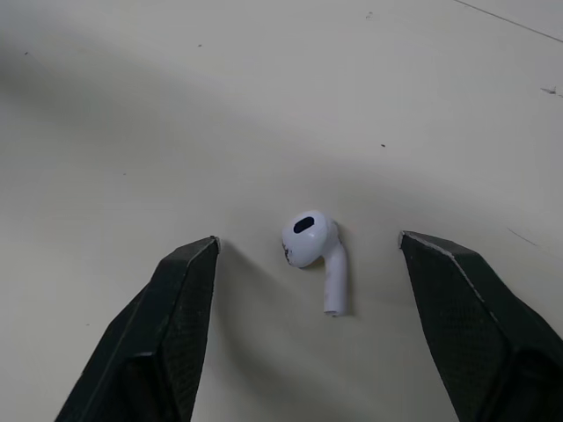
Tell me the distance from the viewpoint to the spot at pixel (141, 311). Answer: 6.4 centimetres
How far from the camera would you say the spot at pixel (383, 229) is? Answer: 10.3 centimetres
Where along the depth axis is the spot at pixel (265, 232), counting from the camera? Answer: 10.5 centimetres
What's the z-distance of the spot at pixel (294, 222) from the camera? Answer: 10.3 centimetres
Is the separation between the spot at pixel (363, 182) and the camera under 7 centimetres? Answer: No
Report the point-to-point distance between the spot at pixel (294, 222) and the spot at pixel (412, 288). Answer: 3.8 centimetres
